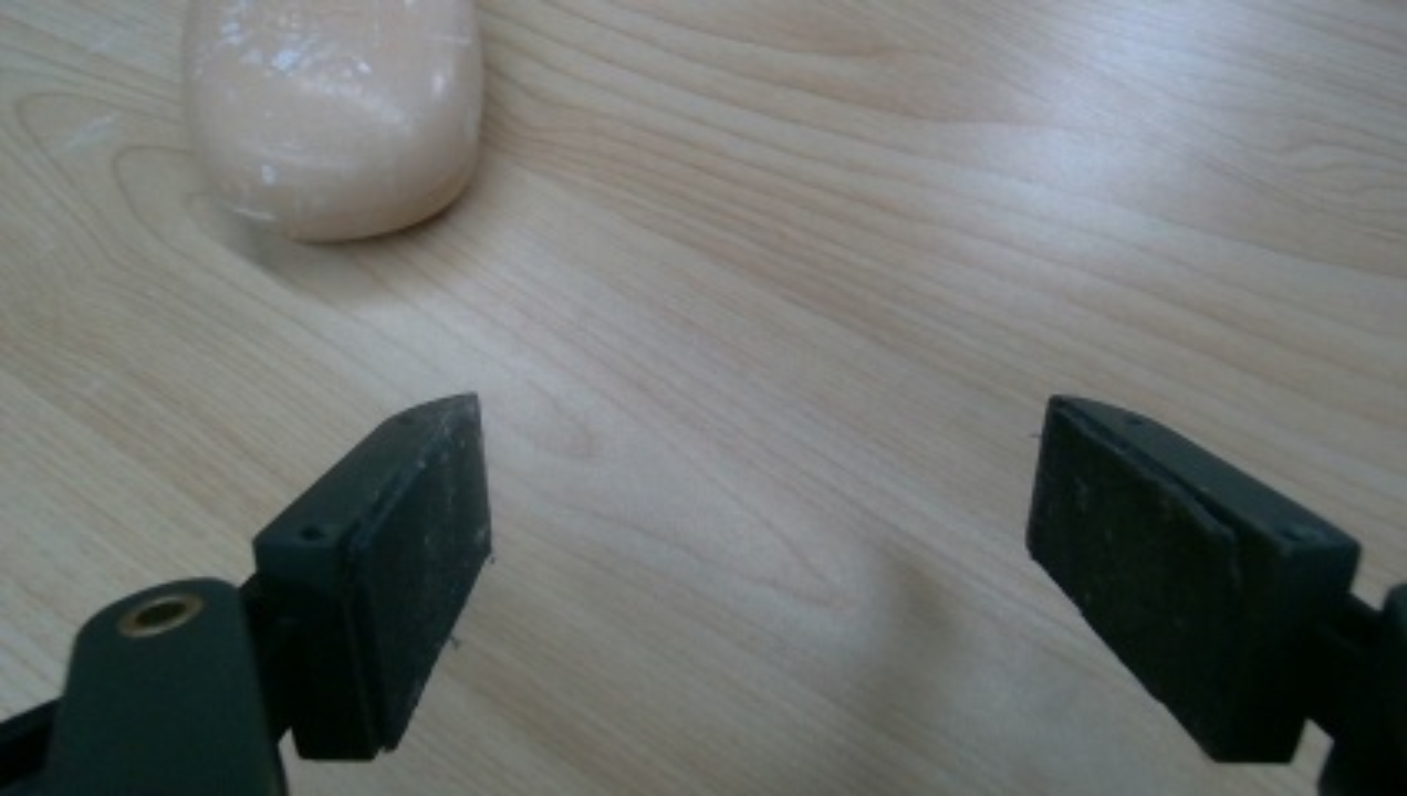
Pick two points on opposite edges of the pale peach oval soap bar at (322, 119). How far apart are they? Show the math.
True span ~ 5.2 cm
Endpoints: (187, 119), (476, 119)
Span in the image = 476 - 187 = 289 px
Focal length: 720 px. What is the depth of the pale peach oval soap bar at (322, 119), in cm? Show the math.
Distance = focal length * true span / span in the image = 720 * 5.2 / 289 = 13.0 cm
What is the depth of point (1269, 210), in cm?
16.3
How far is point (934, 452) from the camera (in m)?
0.133
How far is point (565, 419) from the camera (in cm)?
13.3
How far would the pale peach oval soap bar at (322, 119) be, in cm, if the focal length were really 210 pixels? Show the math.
Distance = focal length * true span / span in the image = 210 * 5.2 / 289 = 3.8 cm
